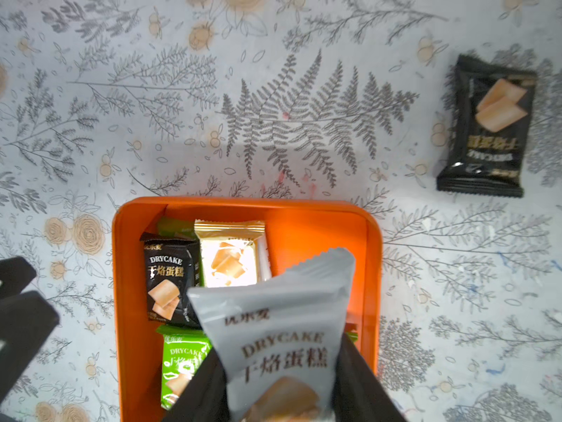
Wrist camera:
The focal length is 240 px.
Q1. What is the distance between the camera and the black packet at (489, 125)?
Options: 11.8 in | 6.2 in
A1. 6.2 in

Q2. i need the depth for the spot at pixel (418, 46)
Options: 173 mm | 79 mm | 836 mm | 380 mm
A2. 173 mm

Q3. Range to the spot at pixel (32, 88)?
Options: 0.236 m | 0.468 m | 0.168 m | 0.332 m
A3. 0.236 m

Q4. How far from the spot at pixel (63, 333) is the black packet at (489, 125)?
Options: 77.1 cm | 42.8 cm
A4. 42.8 cm

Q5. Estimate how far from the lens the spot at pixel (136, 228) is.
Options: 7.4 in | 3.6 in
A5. 7.4 in

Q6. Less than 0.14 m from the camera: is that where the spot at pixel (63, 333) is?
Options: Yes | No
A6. No

